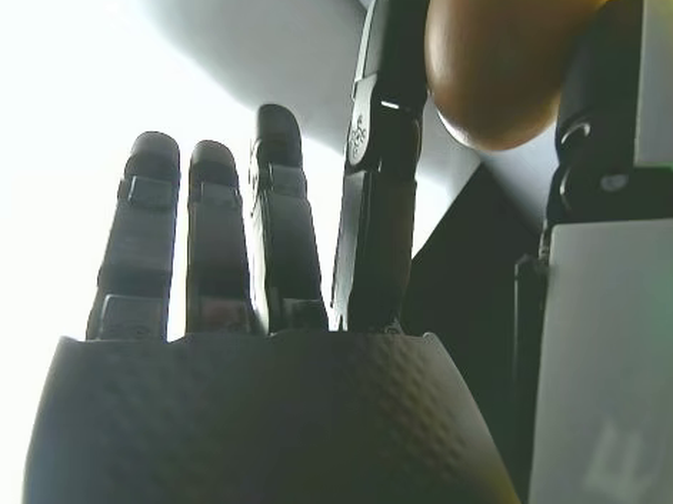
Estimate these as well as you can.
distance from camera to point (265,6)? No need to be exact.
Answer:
about 13 in
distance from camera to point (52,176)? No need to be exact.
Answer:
about 12 in
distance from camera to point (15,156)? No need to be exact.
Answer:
about 12 in
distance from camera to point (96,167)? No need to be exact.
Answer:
about 13 in
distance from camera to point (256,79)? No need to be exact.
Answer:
about 14 in
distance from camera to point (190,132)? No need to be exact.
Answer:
about 14 in
